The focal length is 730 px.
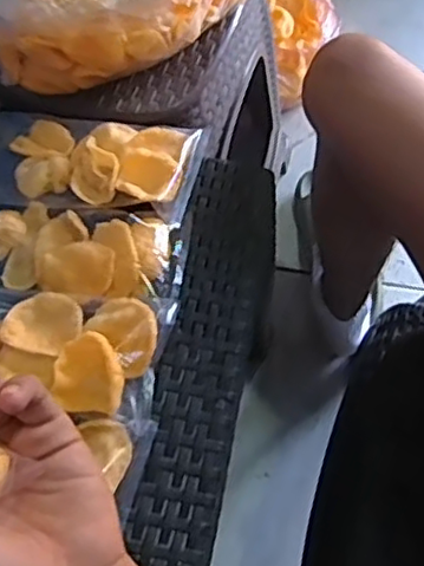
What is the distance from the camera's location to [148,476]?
21.37 inches

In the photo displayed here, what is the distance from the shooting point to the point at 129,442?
1.770 ft

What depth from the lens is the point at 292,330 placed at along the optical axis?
1002 millimetres

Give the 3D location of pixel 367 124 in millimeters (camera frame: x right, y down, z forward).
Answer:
(126, -128, 571)

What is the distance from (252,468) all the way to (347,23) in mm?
723

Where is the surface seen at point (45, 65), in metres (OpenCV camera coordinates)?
(-0.138, -0.182, 0.606)

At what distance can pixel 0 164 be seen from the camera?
0.62m

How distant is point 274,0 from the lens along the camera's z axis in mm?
1048

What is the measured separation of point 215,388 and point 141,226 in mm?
135

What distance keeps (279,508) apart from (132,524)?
0.45 m

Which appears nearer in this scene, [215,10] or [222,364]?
[222,364]

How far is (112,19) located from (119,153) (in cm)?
10.8

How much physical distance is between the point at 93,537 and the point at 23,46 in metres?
0.40

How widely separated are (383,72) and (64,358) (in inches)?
12.78

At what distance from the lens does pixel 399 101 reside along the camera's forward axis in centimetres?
55.4

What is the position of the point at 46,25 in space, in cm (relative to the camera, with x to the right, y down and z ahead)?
(-12.9, -20.1, 56.2)

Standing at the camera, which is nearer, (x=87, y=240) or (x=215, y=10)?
(x=87, y=240)

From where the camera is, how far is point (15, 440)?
0.35 metres

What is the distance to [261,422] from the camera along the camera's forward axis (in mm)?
974

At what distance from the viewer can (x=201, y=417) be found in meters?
0.56

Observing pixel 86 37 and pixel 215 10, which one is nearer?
pixel 86 37
